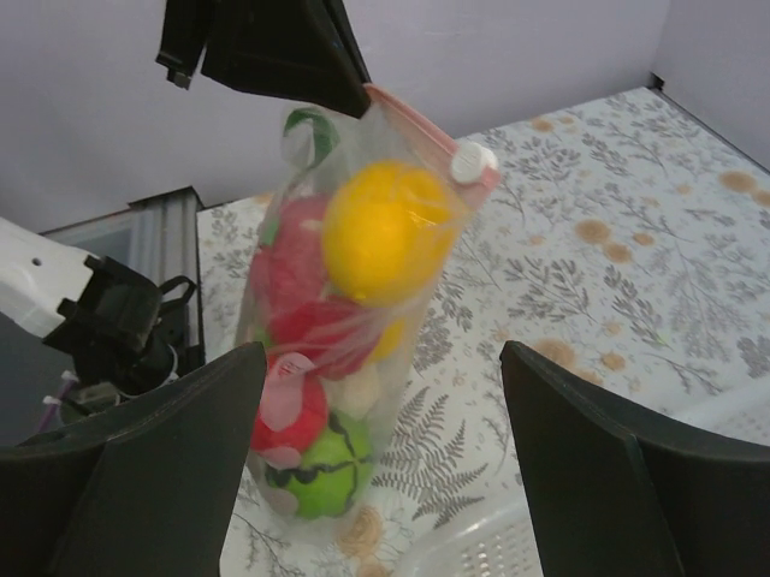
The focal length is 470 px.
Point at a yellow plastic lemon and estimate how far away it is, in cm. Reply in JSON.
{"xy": [394, 221], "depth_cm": 21.8}
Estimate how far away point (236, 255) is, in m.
0.60
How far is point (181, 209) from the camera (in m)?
0.67
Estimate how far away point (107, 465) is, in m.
0.07
